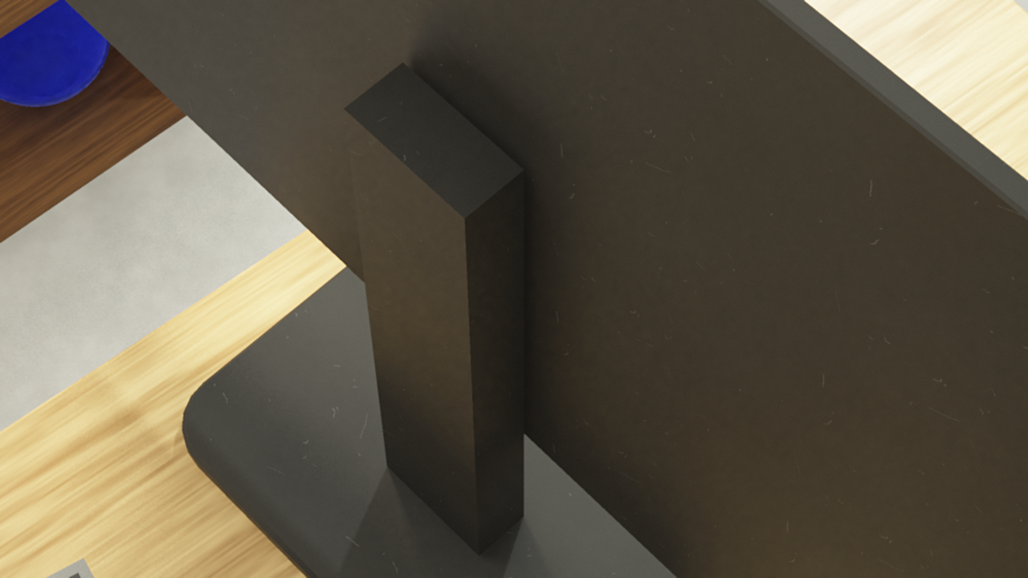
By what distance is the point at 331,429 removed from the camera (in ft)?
3.259

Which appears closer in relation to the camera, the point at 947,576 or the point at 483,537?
the point at 947,576

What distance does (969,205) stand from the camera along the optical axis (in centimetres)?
55.1

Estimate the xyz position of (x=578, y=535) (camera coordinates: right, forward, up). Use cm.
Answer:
(2.6, 97.0, -9.9)

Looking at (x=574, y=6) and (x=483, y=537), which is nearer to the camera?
(x=574, y=6)

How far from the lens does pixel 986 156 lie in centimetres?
54.2

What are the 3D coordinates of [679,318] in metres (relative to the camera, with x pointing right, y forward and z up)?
(0.050, 0.723, -0.009)

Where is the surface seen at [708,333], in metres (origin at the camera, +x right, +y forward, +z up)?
(0.058, 0.714, -0.013)

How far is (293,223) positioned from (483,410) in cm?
121.4

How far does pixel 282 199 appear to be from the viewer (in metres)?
0.953

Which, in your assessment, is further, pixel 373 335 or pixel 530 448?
pixel 530 448

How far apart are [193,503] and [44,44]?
47.60 inches

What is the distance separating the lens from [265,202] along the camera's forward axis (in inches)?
81.18

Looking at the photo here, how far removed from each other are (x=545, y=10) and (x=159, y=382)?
0.409m

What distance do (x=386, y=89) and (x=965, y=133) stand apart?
0.252m

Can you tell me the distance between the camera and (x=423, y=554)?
0.967m

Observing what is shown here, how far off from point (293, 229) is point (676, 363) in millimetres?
1325

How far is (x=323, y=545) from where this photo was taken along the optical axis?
3.178ft

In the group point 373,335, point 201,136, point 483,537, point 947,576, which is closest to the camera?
point 947,576

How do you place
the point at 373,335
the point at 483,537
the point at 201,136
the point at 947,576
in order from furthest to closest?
the point at 201,136
the point at 483,537
the point at 373,335
the point at 947,576

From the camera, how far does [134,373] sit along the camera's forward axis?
101.7 cm

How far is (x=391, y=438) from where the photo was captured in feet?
3.126

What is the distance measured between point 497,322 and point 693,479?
0.276ft
